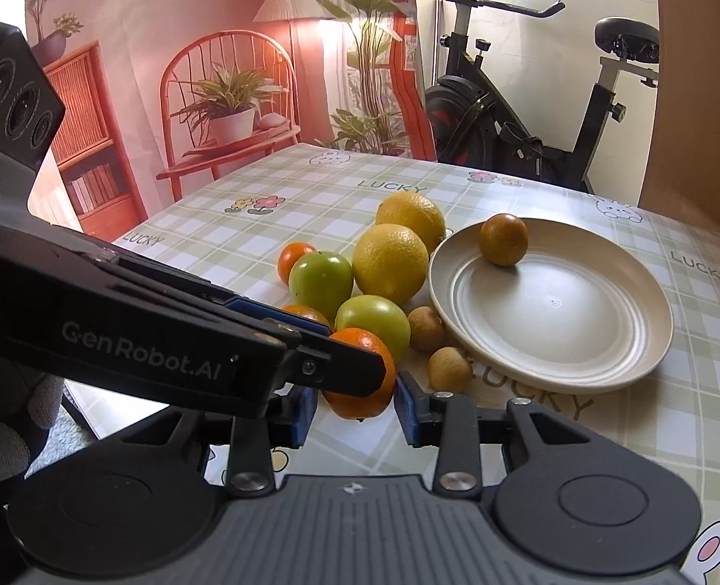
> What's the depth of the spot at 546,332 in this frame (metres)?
about 0.220 m
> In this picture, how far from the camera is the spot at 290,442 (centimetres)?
about 8.7 cm
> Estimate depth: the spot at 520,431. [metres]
about 0.073 m
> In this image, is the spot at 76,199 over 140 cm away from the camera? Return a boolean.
false
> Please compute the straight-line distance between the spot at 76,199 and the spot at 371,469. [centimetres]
about 99.4 cm
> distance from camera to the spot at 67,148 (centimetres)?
about 62.5 cm
